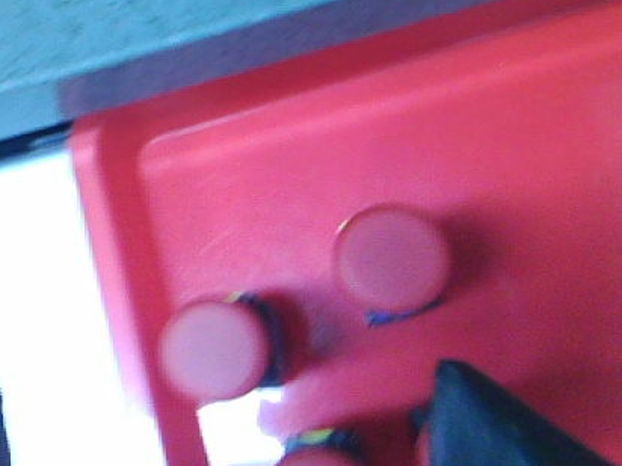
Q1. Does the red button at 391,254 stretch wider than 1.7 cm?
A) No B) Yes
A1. B

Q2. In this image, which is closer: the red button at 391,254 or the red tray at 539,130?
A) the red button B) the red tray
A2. A

